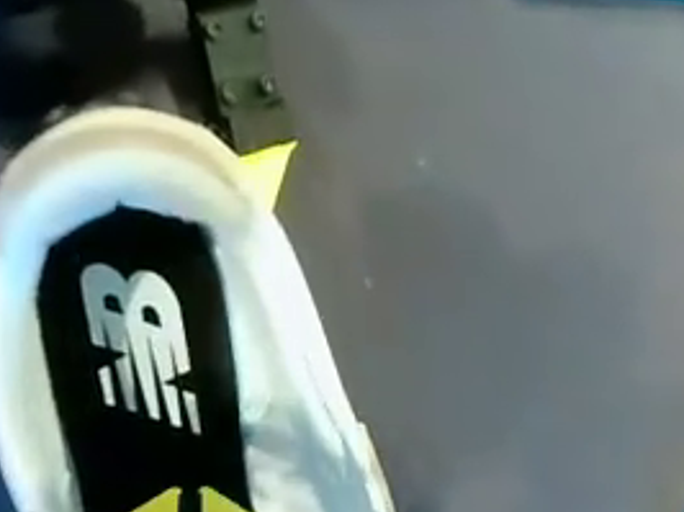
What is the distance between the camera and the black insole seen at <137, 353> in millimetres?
153 millimetres

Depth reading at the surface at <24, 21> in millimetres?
176 millimetres

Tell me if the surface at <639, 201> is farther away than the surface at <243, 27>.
yes

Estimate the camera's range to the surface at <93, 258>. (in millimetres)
147 millimetres

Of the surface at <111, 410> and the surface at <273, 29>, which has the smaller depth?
the surface at <111, 410>

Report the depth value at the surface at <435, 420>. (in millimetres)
245 millimetres

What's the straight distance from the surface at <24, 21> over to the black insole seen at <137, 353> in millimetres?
142 millimetres

